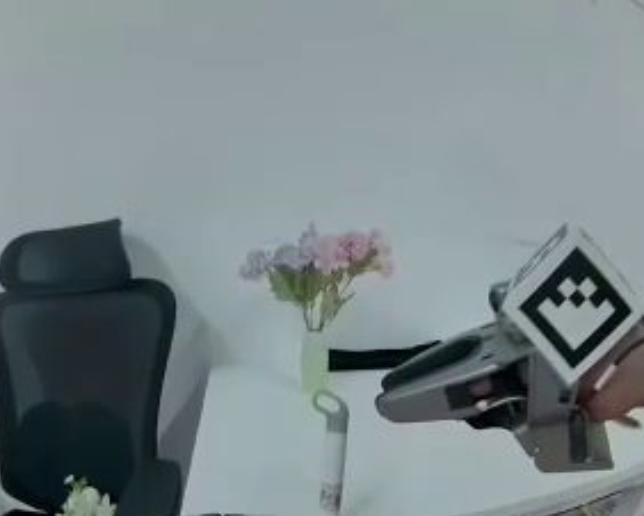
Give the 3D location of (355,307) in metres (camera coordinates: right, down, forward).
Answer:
(0.089, 0.126, 0.921)

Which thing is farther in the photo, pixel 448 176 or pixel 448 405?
pixel 448 176

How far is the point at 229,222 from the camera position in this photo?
839mm

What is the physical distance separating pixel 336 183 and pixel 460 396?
0.718 metres

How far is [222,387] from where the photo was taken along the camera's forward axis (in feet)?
2.258

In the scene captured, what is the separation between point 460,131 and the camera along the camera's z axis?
97.3 cm

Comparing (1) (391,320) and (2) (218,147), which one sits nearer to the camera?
(2) (218,147)

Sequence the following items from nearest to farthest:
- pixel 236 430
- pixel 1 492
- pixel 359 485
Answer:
pixel 359 485 → pixel 236 430 → pixel 1 492

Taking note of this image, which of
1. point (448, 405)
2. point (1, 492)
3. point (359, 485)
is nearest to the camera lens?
point (448, 405)

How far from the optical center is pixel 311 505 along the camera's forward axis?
0.341 m

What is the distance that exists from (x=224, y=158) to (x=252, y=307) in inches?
14.76

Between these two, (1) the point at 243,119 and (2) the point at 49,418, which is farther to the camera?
(1) the point at 243,119

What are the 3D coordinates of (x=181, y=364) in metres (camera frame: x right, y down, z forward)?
(-0.361, 0.271, 0.814)

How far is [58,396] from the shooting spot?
1.939ft

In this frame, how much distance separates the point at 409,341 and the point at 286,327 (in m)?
0.351

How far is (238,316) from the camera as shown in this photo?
33.40 inches

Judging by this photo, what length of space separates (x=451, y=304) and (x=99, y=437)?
977 mm

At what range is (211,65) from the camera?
81.9 cm

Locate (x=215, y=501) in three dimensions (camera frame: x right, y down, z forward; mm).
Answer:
(-115, 288, 328)

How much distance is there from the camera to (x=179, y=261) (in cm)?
81.2

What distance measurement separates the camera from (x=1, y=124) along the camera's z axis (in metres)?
0.687

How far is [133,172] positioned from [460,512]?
0.926 meters

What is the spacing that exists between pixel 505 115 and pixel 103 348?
1238mm
